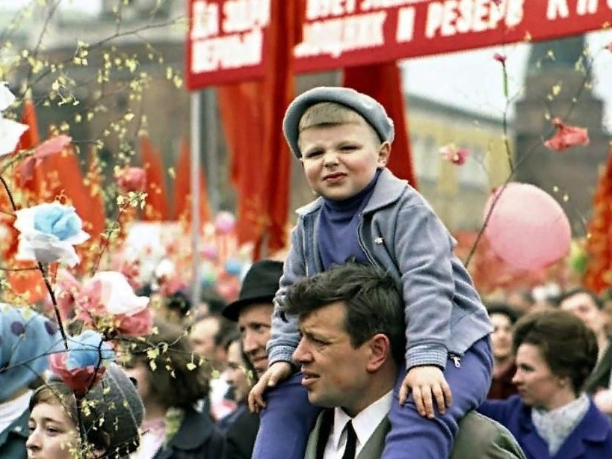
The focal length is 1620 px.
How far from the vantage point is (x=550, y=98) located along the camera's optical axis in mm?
6541

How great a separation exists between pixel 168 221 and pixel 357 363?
11180mm

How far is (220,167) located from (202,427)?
163 ft

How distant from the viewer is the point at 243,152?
37.3ft

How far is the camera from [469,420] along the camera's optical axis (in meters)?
3.86

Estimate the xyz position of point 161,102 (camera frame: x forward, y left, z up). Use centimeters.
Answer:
(6059, 543, 475)

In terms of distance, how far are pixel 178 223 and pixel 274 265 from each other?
8.57 metres

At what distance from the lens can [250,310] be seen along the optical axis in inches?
236

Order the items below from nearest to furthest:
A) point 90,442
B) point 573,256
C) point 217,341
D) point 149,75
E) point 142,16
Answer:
point 90,442
point 149,75
point 142,16
point 217,341
point 573,256

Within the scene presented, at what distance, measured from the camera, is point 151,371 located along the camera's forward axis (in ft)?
21.4

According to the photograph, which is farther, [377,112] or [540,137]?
[540,137]

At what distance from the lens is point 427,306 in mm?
3799

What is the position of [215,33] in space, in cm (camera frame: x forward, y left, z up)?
(992, 55, 120)

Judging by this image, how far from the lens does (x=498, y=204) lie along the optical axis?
273 inches

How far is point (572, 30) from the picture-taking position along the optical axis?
7278 mm

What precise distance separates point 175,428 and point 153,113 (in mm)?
54083

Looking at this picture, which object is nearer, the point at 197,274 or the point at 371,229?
the point at 371,229

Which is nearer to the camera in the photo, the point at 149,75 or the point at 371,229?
the point at 371,229

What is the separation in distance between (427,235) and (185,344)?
2.38 m

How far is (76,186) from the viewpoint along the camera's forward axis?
8.61 metres

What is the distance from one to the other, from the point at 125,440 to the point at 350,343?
1.12 meters

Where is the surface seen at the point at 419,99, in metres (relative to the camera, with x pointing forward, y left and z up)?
(61.66, -4.32, 4.96)

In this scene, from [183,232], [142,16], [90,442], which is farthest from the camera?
[183,232]
